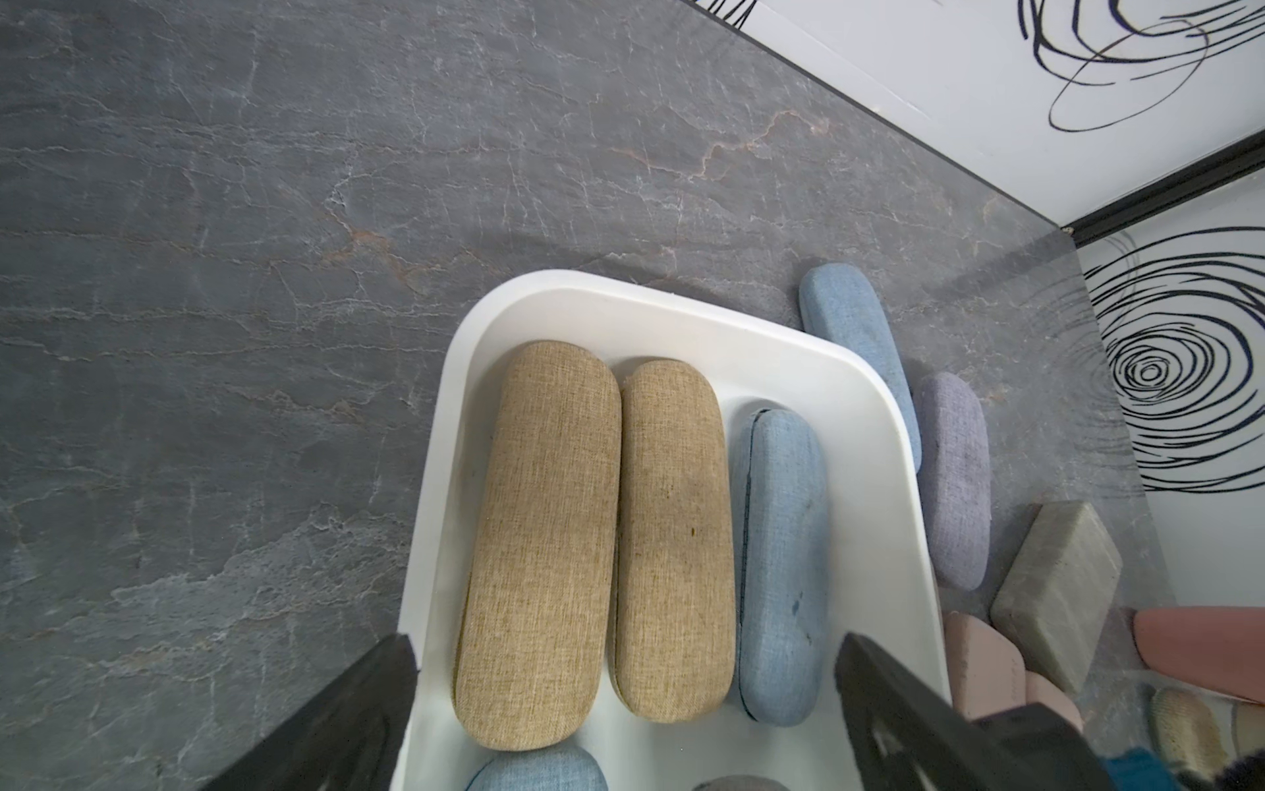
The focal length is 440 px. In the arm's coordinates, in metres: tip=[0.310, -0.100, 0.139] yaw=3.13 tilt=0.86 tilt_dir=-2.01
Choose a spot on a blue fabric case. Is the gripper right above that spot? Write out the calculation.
Blue fabric case: pixel (775, 459)
Where the gripper would land: (527, 601)
Offset right in the image: about 0.136 m
Offset up in the image: about 0.063 m
Image right, in the arm's axes = (cos(yaw), sin(yaw)) = (cos(3.13), sin(3.13)) = (-1.000, 0.012)
Image up, in the arm's axes = (-sin(yaw), cos(yaw)) = (-0.012, -1.000)
Move = offset right * image right + offset up * image up = 0.136 * (-1.000, 0.012) + 0.063 * (-0.012, -1.000) = (-0.137, -0.061) m
Goal = tip + move = (0.310, -0.100) + (-0.137, -0.061) = (0.173, -0.161) m
Length of the move = sqrt((-0.137)^2 + (-0.061)^2) = 0.150 m
Lined up (within 0.02 m)? 0.150 >= 0.02, so no
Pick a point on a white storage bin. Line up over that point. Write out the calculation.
White storage bin: pixel (761, 364)
Where the gripper would land: (527, 601)
Offset right in the image: about 0.120 m
Offset up in the image: about 0.108 m
Image right, in the arm's axes = (cos(yaw), sin(yaw)) = (cos(3.13), sin(3.13)) = (-1.000, 0.012)
Image up, in the arm's axes = (-sin(yaw), cos(yaw)) = (-0.012, -1.000)
Move = offset right * image right + offset up * image up = 0.120 * (-1.000, 0.012) + 0.108 * (-0.012, -1.000) = (-0.121, -0.107) m
Goal = tip + move = (0.310, -0.100) + (-0.121, -0.107) = (0.189, -0.207) m
Length of the move = sqrt((-0.121)^2 + (-0.107)^2) = 0.162 m
Already lined up (within 0.02 m)? 0.162 >= 0.02, so no
